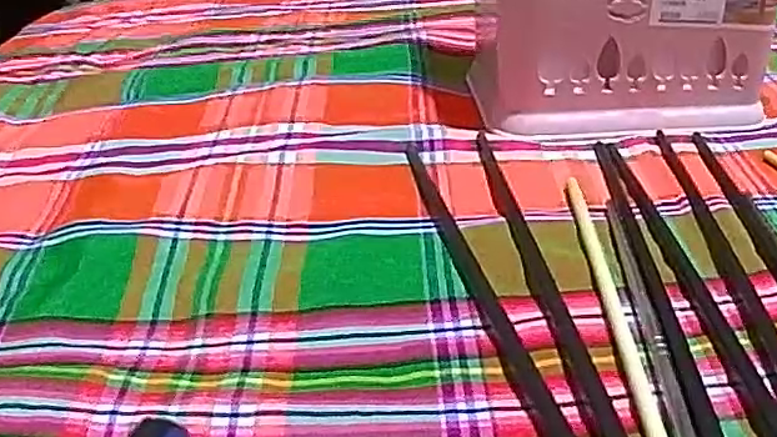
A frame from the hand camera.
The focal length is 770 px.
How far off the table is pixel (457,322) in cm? It's 0.0 centimetres up.
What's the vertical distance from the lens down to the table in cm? It's 15.2 centimetres up.
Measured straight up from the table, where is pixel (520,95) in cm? Its height is 1.6 centimetres.
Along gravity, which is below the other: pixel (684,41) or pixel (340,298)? Pixel (340,298) is lower.
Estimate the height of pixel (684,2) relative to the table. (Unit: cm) It's 6.1 centimetres up.
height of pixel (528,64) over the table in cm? It's 3.1 centimetres up.
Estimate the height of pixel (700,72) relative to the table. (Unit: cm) It's 2.5 centimetres up.
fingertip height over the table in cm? The drop is 5.5 centimetres.
